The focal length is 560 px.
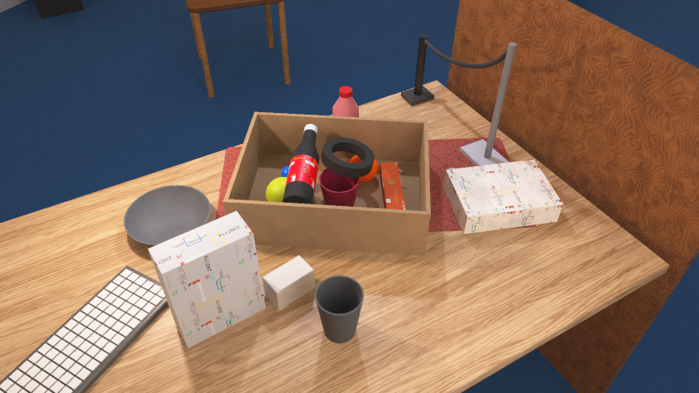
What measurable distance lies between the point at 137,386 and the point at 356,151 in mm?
634

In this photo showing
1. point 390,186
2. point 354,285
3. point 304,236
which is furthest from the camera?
point 390,186

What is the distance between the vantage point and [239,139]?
249.8 cm

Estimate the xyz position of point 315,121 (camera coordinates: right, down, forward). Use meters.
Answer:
(-0.078, -0.174, 1.294)

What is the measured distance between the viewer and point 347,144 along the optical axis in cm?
123.7

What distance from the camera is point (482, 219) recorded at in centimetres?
116.6

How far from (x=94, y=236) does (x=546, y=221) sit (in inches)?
37.84

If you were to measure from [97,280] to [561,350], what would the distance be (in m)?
1.270

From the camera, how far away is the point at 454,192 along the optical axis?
1217 mm

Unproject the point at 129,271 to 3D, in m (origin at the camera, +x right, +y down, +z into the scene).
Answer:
(-0.429, 0.147, 1.092)

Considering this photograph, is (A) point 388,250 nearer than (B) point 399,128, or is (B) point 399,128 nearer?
(A) point 388,250

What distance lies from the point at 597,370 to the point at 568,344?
0.343ft

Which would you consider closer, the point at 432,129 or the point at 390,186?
the point at 390,186

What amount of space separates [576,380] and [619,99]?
34.34 inches

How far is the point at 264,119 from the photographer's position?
4.275 ft

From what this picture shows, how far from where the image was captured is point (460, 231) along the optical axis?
3.930 ft

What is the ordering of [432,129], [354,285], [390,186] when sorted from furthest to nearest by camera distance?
[432,129] → [390,186] → [354,285]

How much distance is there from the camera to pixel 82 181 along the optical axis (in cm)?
229.1

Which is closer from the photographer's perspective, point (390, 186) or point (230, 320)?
point (230, 320)

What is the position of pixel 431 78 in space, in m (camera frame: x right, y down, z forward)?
(0.417, -0.605, 2.870)

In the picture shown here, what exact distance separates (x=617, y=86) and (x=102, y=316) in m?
1.105

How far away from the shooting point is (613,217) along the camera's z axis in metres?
1.289

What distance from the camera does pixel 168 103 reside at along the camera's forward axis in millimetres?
2696
